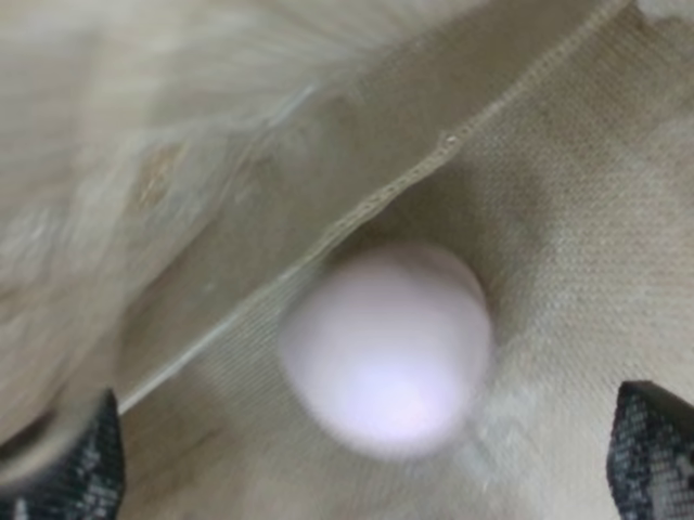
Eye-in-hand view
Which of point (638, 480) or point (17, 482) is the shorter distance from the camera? point (17, 482)
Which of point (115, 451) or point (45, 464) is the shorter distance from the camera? point (45, 464)
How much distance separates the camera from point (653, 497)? approx. 11 cm
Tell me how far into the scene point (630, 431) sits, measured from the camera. approx. 11 cm
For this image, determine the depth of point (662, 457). approx. 10 cm
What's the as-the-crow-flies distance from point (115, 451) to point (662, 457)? approx. 9 cm
